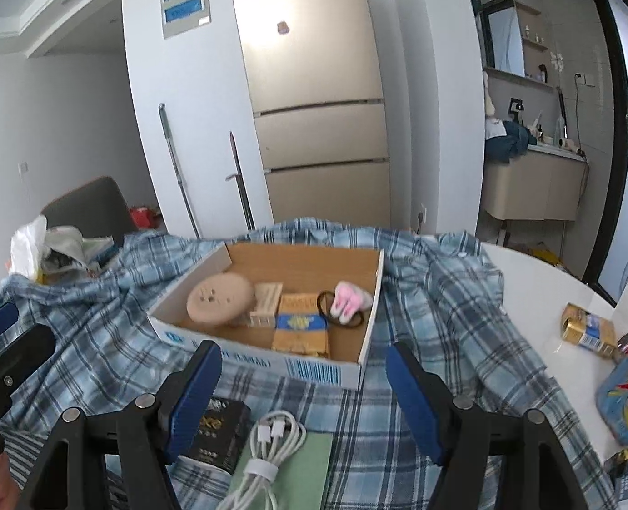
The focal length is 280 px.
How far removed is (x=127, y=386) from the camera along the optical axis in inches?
9.06

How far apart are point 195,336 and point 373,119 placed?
102.5 centimetres

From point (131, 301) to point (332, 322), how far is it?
0.978 ft

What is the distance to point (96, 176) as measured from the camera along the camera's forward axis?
2.19 metres

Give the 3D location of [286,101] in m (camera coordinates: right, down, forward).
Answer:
(-0.102, -0.605, 0.973)

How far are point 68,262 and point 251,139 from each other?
1.31m

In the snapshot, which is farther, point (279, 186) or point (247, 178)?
point (247, 178)

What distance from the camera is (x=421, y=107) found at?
1.22 m

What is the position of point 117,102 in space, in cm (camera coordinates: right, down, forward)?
(-227.8, -186.0, 232.7)

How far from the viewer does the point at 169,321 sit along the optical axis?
302 millimetres

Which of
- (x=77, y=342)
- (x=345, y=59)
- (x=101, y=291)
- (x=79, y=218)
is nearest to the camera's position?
(x=77, y=342)

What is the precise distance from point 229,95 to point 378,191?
1.03 m

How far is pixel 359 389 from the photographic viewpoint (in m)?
0.22

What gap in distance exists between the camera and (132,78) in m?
1.28

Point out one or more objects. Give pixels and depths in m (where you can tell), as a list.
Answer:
- plaid shirt (439, 287): 0.288 m
- cardboard box (257, 359): 0.237 m
- round tan cushion (221, 303): 0.290 m
- pink plush hair tie (348, 303)
- black packet (221, 428): 0.178 m
- coiled white cable (261, 464)

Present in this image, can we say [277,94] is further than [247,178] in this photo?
No

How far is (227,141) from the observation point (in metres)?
1.52

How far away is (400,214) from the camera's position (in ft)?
5.71
